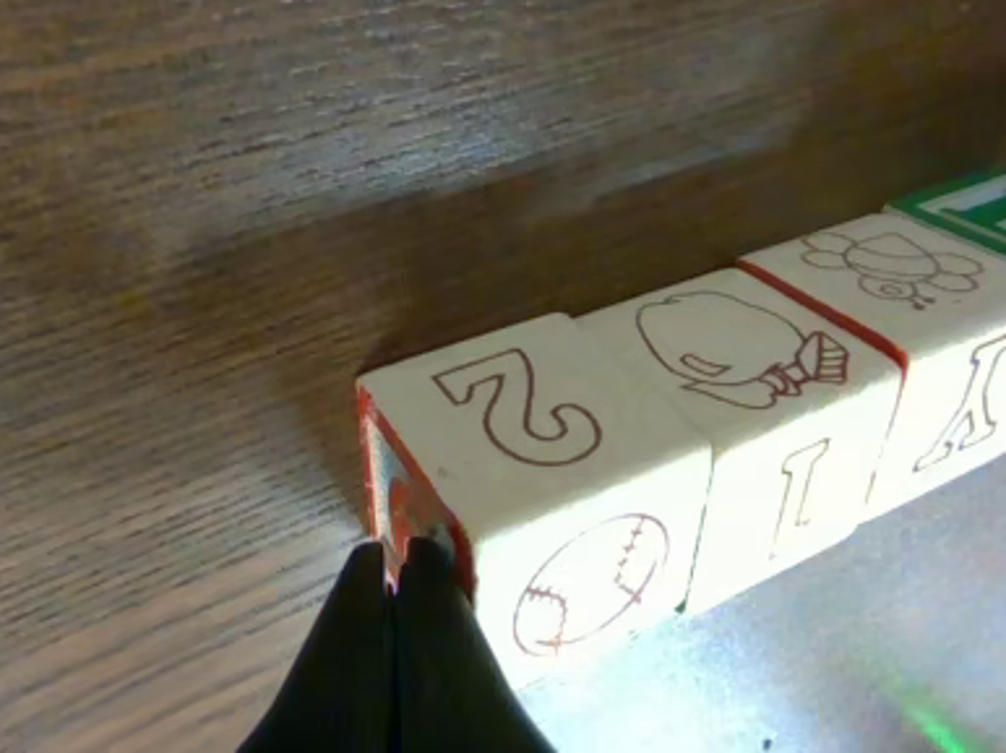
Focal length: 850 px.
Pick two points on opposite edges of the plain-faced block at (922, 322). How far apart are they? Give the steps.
Actual size: about 4.0 cm
Edge pixels: (866, 216), (994, 458)
Size in the image = sqrt((994 - 866)^2 + (458 - 216)^2) = 274 px
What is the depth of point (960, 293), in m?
0.113
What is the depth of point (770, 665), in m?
0.198
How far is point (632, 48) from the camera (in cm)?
10.1
